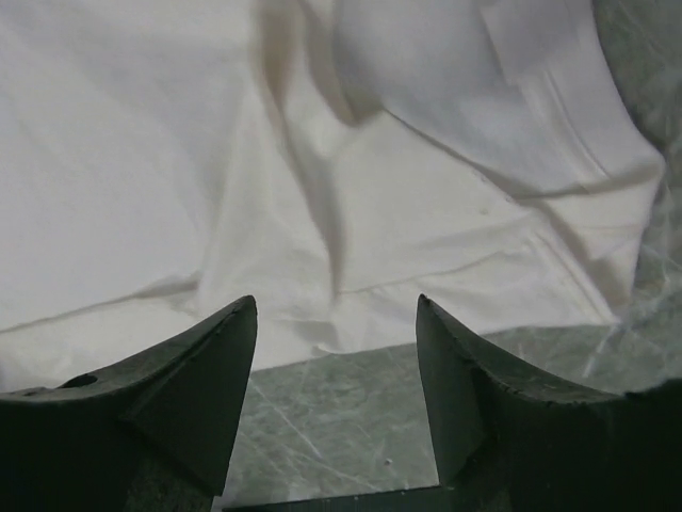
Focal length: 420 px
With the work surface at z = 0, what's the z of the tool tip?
8.7cm
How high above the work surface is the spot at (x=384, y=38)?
0.0cm
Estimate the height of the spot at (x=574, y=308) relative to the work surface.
1.8cm
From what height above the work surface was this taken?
18.1cm
